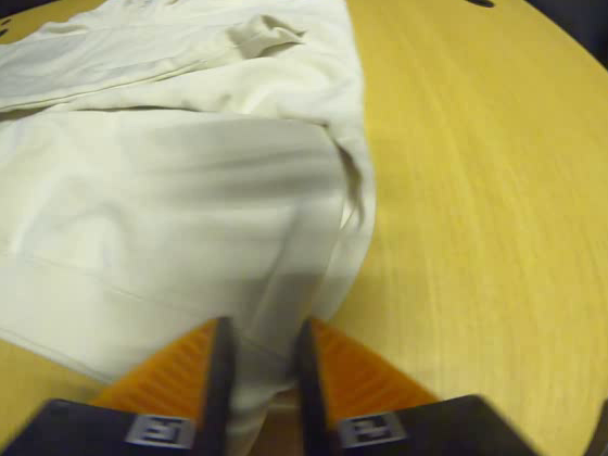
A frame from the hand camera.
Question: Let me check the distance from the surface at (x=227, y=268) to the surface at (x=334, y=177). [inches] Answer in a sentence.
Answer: Measured point to point, the surface at (x=227, y=268) and the surface at (x=334, y=177) are 3.0in apart.

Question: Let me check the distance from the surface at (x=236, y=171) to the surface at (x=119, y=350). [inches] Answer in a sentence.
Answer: Measured point to point, the surface at (x=236, y=171) and the surface at (x=119, y=350) are 4.7in apart.

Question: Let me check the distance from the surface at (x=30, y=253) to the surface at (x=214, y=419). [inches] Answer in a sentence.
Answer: Measured point to point, the surface at (x=30, y=253) and the surface at (x=214, y=419) are 5.8in apart.

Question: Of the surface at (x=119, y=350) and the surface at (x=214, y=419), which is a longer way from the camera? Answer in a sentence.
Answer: Out of the surface at (x=119, y=350) and the surface at (x=214, y=419), the one further from the camera is the surface at (x=119, y=350).

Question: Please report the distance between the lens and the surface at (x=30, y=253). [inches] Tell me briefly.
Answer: The depth of the surface at (x=30, y=253) is 5.9in.

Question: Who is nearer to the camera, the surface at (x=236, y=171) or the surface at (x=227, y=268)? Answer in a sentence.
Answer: Looking at the surface at (x=236, y=171) and the surface at (x=227, y=268), the camera sits closer to the surface at (x=227, y=268).

